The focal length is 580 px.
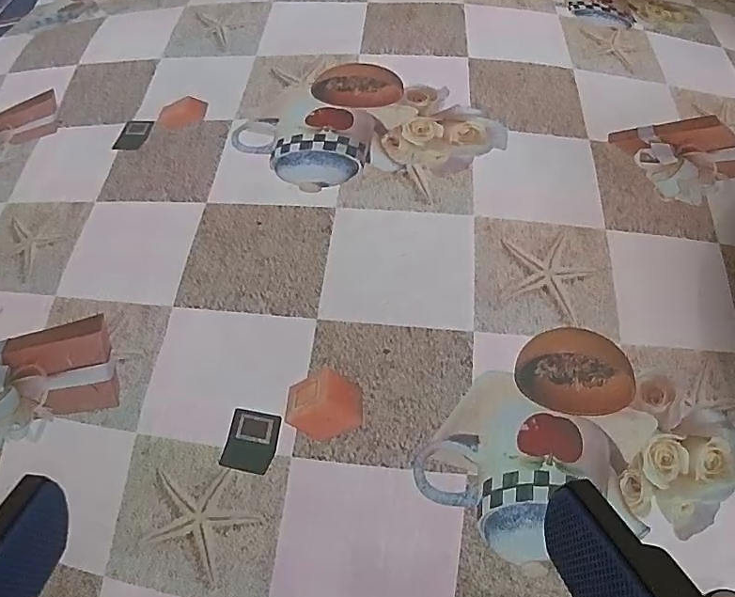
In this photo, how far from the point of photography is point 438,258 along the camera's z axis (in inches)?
10.30

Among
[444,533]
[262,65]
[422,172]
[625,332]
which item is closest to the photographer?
[444,533]

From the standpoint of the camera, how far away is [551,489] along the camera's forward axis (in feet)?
0.674

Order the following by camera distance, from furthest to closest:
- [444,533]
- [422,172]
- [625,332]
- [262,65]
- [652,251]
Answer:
1. [262,65]
2. [422,172]
3. [652,251]
4. [625,332]
5. [444,533]

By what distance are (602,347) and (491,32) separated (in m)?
0.224

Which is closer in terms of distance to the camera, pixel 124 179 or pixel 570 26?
pixel 124 179

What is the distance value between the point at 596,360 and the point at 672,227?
9.2cm

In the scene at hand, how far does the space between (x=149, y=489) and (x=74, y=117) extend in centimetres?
25.2

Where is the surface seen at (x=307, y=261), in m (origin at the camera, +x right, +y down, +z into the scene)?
(-0.027, -0.017, 0.263)

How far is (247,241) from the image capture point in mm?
271

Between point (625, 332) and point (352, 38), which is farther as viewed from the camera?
point (352, 38)

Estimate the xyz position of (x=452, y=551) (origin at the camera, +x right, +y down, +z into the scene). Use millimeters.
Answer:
(33, 92, 196)

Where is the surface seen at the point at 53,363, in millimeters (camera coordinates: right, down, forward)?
(-146, 30, 240)

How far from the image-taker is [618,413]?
0.220 metres

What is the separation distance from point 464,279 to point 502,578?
0.419ft

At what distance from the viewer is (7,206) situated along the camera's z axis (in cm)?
29.5

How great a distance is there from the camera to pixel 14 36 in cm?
38.7

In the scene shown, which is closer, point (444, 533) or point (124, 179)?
point (444, 533)

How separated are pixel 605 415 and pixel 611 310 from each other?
0.163ft

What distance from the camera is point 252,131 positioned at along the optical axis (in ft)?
1.015

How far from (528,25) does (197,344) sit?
29.5 centimetres

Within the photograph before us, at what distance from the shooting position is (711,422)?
0.705 ft

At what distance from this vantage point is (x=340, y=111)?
1.034 ft
